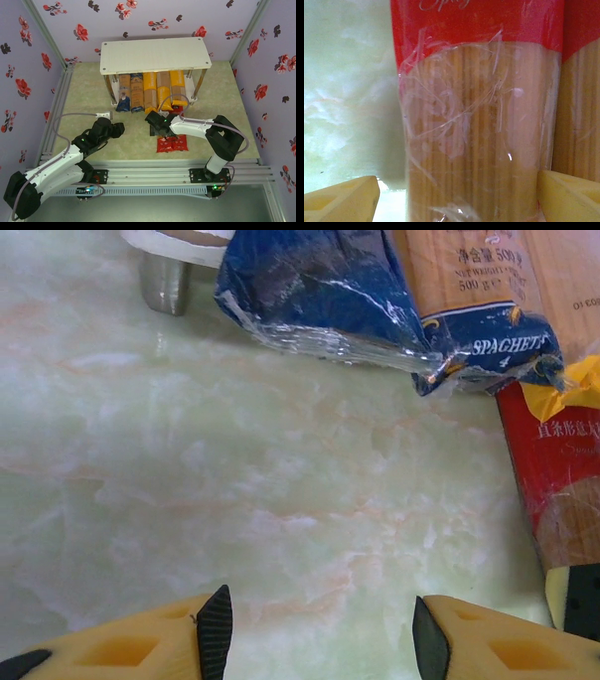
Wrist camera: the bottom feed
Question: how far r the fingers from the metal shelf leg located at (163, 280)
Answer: Around 166 millimetres.

